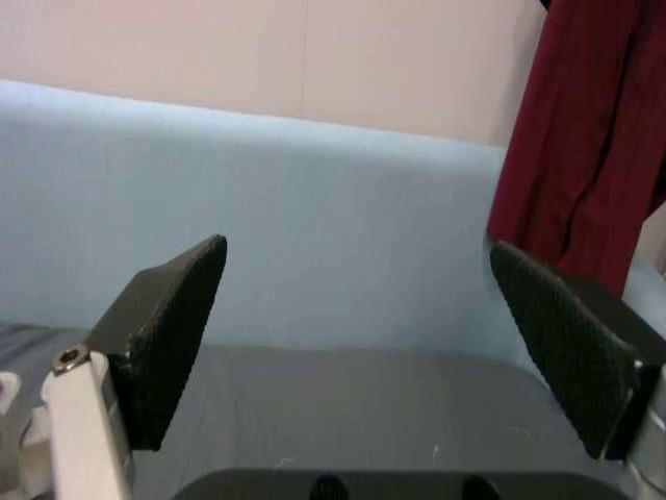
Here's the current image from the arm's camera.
Prompt: Tell me whether pixel (622,204) is closer to the camera than pixel (369,451). Answer yes or no.
Response: No.

Prompt: What's the distance from my viewpoint to pixel (160,82)?
Response: Approx. 29.1 inches.

Prompt: Let me know the depth of pixel (325,210).
Response: Approx. 28.9 inches.

